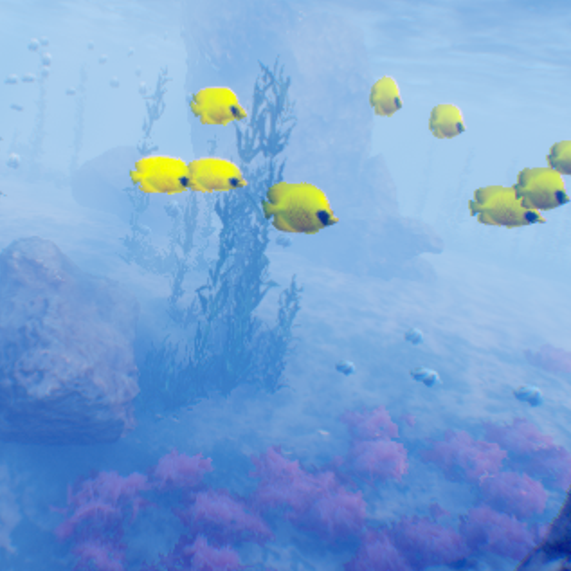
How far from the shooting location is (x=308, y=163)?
30343 millimetres

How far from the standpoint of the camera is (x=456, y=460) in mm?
14138

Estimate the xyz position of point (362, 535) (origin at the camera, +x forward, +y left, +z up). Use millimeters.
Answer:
(11277, -1269, -4418)

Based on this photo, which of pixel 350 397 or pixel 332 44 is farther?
pixel 332 44

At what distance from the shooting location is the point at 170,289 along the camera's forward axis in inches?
749

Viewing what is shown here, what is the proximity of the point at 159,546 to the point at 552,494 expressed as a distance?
320 inches

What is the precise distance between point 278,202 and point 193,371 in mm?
10002

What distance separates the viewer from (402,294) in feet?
89.9

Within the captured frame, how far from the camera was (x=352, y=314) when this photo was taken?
22.5 m

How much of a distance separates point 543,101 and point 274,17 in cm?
3050

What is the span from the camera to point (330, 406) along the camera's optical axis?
16603mm

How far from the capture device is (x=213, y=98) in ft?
18.9

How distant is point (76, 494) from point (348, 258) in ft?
68.9

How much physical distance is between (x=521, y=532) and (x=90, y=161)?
26.3 metres

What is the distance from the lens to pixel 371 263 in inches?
1168

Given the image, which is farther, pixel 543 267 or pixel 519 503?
pixel 543 267

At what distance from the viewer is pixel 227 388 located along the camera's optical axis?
16.2 metres

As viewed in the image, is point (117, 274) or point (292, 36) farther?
point (292, 36)

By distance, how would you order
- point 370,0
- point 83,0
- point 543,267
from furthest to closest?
point 543,267
point 83,0
point 370,0

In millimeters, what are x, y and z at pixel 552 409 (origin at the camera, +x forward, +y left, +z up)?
(17617, -7117, -3259)

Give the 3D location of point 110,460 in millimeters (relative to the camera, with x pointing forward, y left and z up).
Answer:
(12720, 3911, -3781)

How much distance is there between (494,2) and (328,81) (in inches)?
354

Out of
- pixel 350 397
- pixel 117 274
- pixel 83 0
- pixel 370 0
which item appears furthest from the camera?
pixel 83 0
